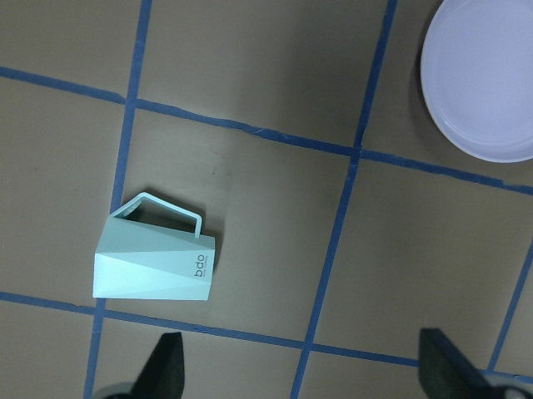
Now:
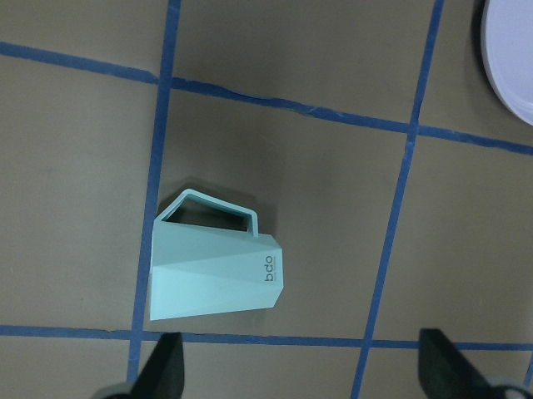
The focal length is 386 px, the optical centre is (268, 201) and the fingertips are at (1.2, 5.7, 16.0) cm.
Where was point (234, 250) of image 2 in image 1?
[171, 247]
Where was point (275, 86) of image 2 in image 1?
[226, 108]
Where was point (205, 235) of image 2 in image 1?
[148, 233]
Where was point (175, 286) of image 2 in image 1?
[114, 271]
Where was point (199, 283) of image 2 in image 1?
[135, 271]
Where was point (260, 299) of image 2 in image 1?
[191, 291]
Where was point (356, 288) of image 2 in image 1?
[297, 293]
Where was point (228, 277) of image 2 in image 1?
[161, 269]
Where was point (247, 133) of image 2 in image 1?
[200, 148]
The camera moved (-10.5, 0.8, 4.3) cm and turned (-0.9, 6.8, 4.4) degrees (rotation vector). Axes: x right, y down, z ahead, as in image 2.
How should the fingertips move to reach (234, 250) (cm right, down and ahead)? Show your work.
In image 1: (171, 247)
Lens distortion: small
Corrected for the turn = (171, 247) rotated by (0.9, -6.8, -4.4) degrees = (125, 252)
Shift in x = 125 − 234 = -109 px
Pixels from centre = 125 − 268 = -143 px
Depth = (focal length × move right − pixels from centre × move ahead) / shift = (386 × (-10.5) − (-143) × 4.3) / (-109) = (-4053 − (-614.9)) / (-109) = -3438.1 / (-109) = 31.5 cm
Right of the camera = (x − centre x) × depth / focal length = (234 − 268) × 31.5 / 386 = -2.8 cm
Down from the camera = (y − centre y) × depth / focal length = (250 − 201) × 31.5 / 386 = 4.0 cm
From the fingertips = (right, down, depth) − fingertips = (-2.8, 4.0, 31.5) − (1.2, 5.7, 16.0) = (-4.0, -1.7, 15.5) cm
If I closed now, would that point be between the fingertips? no
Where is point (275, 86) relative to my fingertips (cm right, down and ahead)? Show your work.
In image 1: (226, 108)
Lens distortion: small
Corrected for the turn = (226, 108) rotated by (0.9, -6.8, -4.4) degrees = (171, 105)
Shift in x = 171 − 275 = -104 px
Pixels from centre = 171 − 268 = -97 px
Depth = (focal length × move right − pixels from centre × move ahead) / shift = (386 × (-10.5) − (-97) × 4.3) / (-104) = (-4053 − (-417.1)) / (-104) = -3635.9 / (-104) = 35.0 cm
Right of the camera = (x − centre x) × depth / focal length = (275 − 268) × 35.0 / 386 = 0.6 cm
Down from the camera = (y − centre y) × depth / focal length = (86 − 201) × 35.0 / 386 = -10.4 cm
From the fingertips = (right, down, depth) − fingertips = (0.6, -10.4, 35.0) − (1.2, 5.7, 16.0) = (-0.6, -16.1, 19.0) cm
If I closed now, would that point be between the fingertips? no
